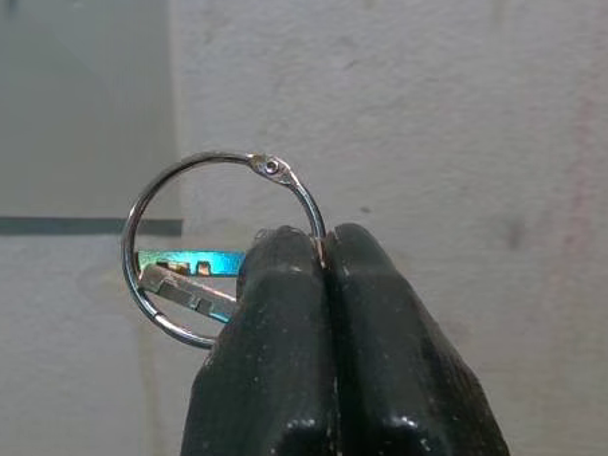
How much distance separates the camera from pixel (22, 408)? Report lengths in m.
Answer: It's 0.339 m away.
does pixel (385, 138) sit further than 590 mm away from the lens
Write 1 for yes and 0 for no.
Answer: 0
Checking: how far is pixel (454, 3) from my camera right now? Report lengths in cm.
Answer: 24.7 cm.
